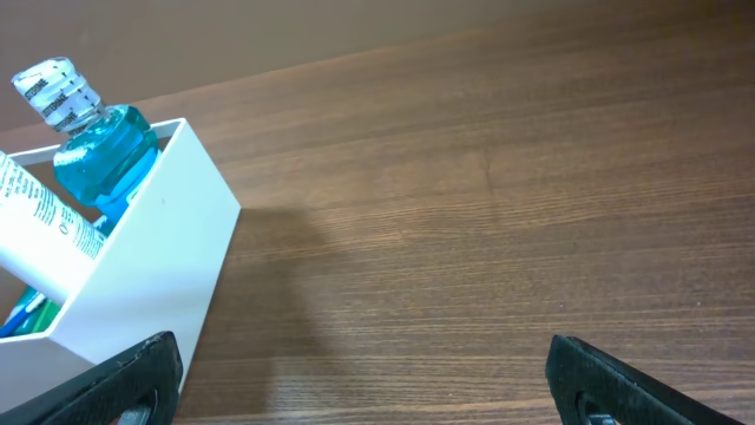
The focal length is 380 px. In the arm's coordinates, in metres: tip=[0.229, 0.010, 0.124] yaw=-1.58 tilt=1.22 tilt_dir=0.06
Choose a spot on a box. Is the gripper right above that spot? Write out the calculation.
Box: pixel (143, 295)
Spot straight below the gripper: below the picture
Error right in the picture ≈ -0.157 m
Error up in the picture ≈ 0.082 m
Picture right, in the arm's axes = (cos(yaw), sin(yaw)) = (cos(-1.58), sin(-1.58)) = (-0.009, -1.000)
Picture up, in the arm's axes = (-sin(yaw), cos(yaw)) = (1.000, -0.009)
Move = error right * picture right + error up * picture up = -0.157 * (-0.009, -1.000) + 0.082 * (1.000, -0.009) = (0.083, 0.156) m
Goal = tip + move = (0.229, 0.010) + (0.083, 0.156) = (0.312, 0.166) m
Length of the move = sqrt(0.083^2 + 0.156^2) = 0.177 m
Lined up (within 0.02 m)? 0.177 >= 0.02, so no
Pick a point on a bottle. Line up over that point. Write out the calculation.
Bottle: pixel (103, 161)
Spot straight below the gripper: below the picture
Error right in the picture ≈ -0.171 m
Error up in the picture ≈ 0.140 m
Picture right, in the arm's axes = (cos(yaw), sin(yaw)) = (cos(-1.58), sin(-1.58)) = (-0.009, -1.000)
Picture up, in the arm's axes = (-sin(yaw), cos(yaw)) = (1.000, -0.009)
Move = error right * picture right + error up * picture up = -0.171 * (-0.009, -1.000) + 0.140 * (1.000, -0.009) = (0.142, 0.170) m
Goal = tip + move = (0.229, 0.010) + (0.142, 0.170) = (0.371, 0.180) m
Length of the move = sqrt(0.142^2 + 0.170^2) = 0.222 m
Lined up before moving (within 0.02 m)? 0.222 >= 0.02, so no
